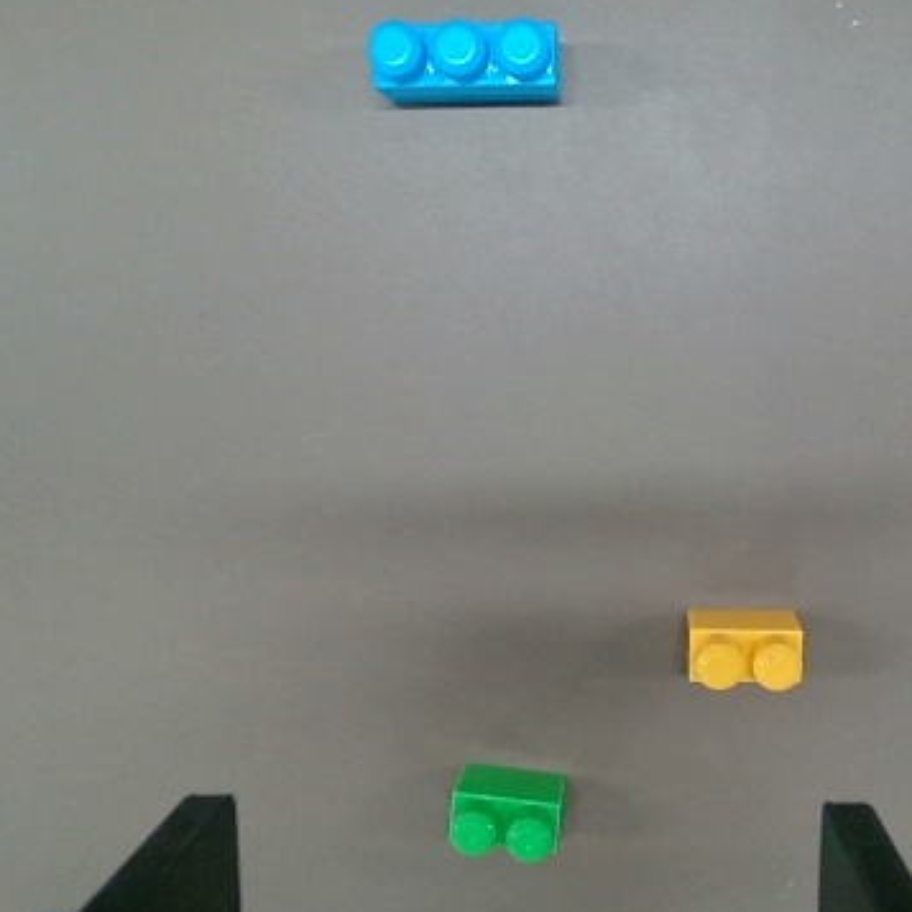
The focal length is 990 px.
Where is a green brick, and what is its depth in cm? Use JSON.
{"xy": [507, 813], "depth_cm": 56.2}
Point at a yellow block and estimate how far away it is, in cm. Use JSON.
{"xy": [747, 650], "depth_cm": 54.6}
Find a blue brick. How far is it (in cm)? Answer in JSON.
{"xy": [466, 60], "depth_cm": 49.2}
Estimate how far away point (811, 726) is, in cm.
59.4
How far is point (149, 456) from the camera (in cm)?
57.8
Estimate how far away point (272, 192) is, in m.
0.55
